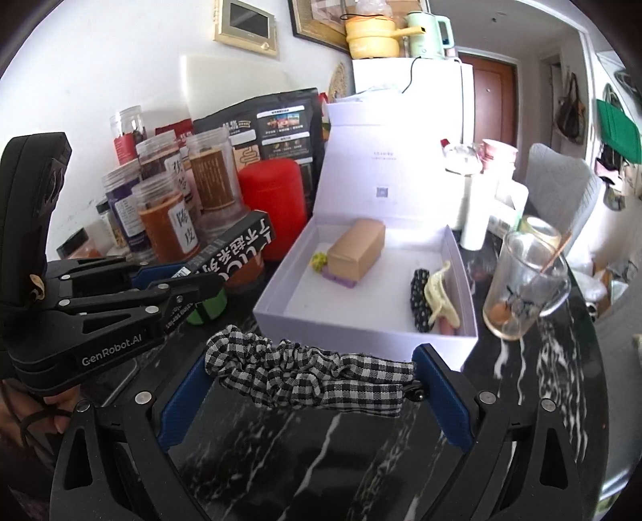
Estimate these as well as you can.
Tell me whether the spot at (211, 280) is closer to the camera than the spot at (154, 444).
No.

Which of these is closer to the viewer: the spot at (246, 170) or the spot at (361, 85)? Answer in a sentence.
Of the spot at (246, 170) and the spot at (361, 85), the camera is closer to the spot at (246, 170).

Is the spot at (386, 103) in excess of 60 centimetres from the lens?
No.

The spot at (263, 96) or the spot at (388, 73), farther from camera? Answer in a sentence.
Seen from the camera, of the spot at (263, 96) and the spot at (388, 73) the further one is the spot at (388, 73).

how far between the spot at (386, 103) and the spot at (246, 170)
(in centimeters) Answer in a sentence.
The estimated distance from the spot at (246, 170) to the spot at (386, 103) is 29.7 centimetres.

